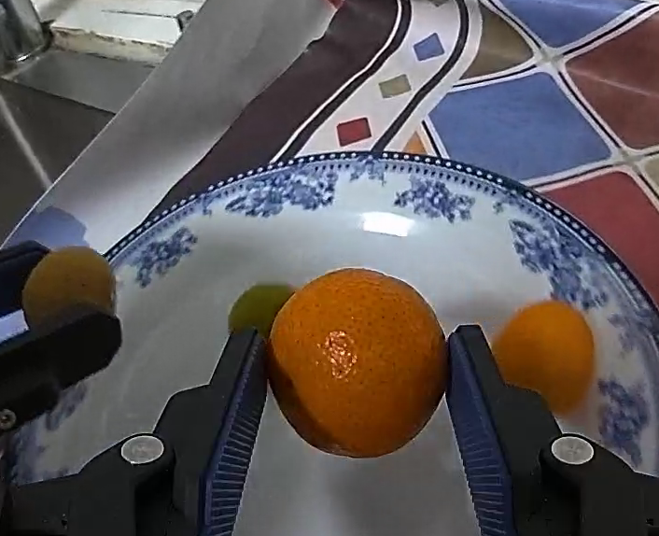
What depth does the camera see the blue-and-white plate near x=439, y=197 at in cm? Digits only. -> 21.5
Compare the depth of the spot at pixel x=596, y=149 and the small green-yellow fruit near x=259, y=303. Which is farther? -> spot at pixel x=596, y=149
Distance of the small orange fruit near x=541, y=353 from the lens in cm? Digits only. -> 15.1
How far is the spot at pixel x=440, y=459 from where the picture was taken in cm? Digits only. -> 16.3
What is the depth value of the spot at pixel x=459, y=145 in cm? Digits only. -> 24.4
